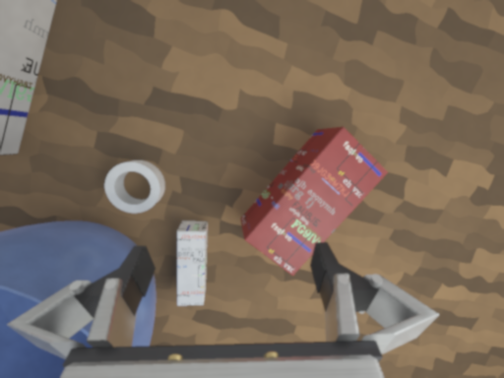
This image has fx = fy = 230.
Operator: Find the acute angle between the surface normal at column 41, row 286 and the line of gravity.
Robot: ~90 deg.
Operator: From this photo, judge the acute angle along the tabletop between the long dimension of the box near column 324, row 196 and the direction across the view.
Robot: ~49 deg.
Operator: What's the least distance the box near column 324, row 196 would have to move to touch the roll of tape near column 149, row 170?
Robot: ~8.4cm.
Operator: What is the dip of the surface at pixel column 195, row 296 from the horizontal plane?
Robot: ~0 deg.
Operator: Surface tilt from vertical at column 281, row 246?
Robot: ~90 deg.
